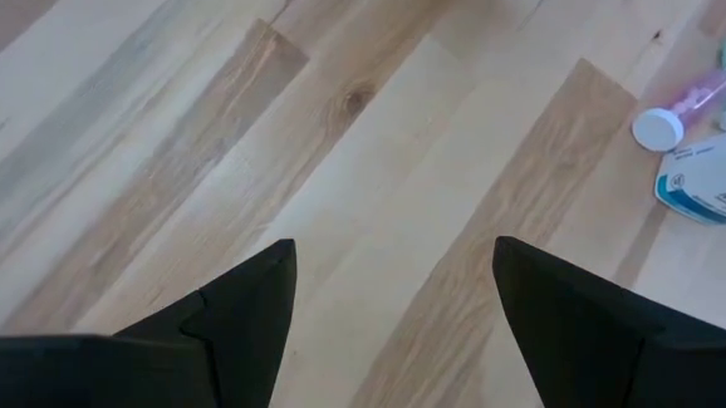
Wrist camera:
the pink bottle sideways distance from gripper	right by 172 mm
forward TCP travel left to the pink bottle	144 mm
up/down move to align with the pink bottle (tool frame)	up by 7 mm
